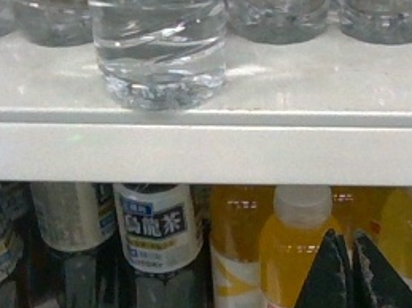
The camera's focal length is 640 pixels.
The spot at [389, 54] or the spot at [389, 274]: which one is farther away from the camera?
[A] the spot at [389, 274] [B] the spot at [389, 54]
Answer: B
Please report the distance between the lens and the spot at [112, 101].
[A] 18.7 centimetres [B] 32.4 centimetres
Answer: B
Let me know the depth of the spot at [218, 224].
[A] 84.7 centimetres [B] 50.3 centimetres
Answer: B
